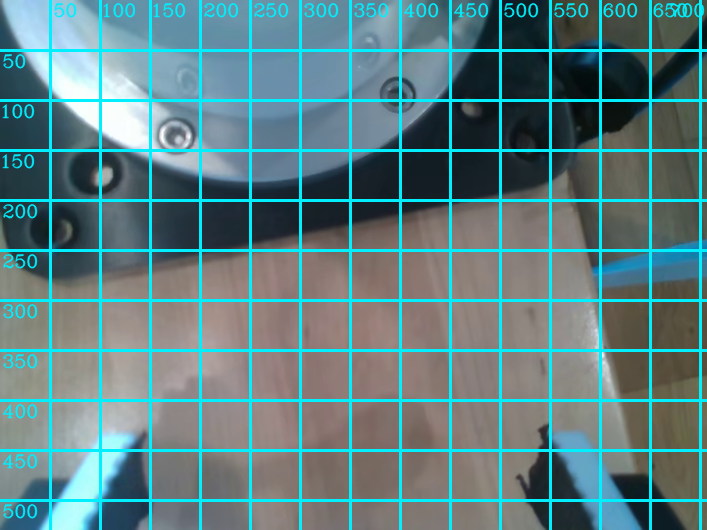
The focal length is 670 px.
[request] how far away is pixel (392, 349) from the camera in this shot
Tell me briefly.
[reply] Pixel (392, 349) has a depth from the camera of 0.177m.
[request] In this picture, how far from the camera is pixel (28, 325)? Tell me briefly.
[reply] The estimated depth of pixel (28, 325) from the camera is 0.171m.
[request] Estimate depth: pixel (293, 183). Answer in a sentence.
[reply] As far as I can tell, pixel (293, 183) is 0.159m from the camera.
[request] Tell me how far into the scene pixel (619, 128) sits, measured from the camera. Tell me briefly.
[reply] In camera coordinates, pixel (619, 128) has a depth of 0.188m.
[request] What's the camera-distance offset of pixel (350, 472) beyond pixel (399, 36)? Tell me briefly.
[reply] Measured from the camera, pixel (350, 472) sits behind pixel (399, 36) by 0.062m.
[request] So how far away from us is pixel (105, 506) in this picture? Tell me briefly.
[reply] Pixel (105, 506) has a depth from the camera of 0.106m.
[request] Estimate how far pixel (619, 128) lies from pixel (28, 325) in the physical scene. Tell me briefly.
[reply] A string stretched from pixel (28, 325) to pixel (619, 128) would measure 0.165m.
